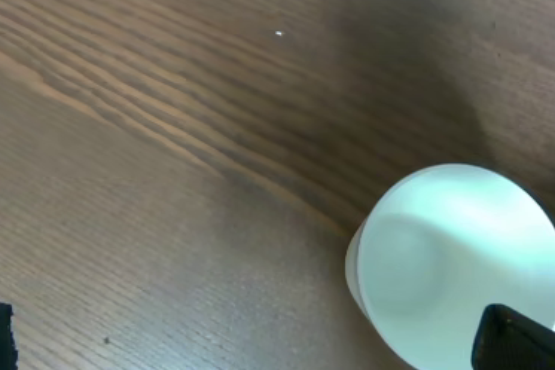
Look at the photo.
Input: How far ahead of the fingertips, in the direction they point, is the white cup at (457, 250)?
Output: 132 millimetres
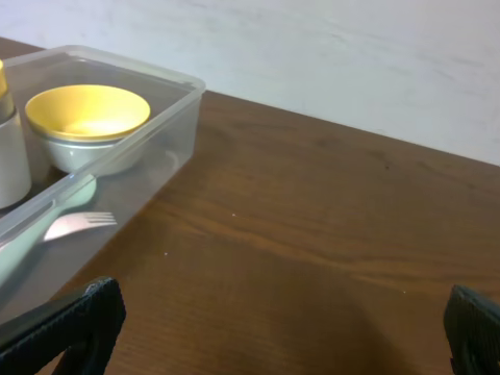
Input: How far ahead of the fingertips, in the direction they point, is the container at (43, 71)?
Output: 302 millimetres
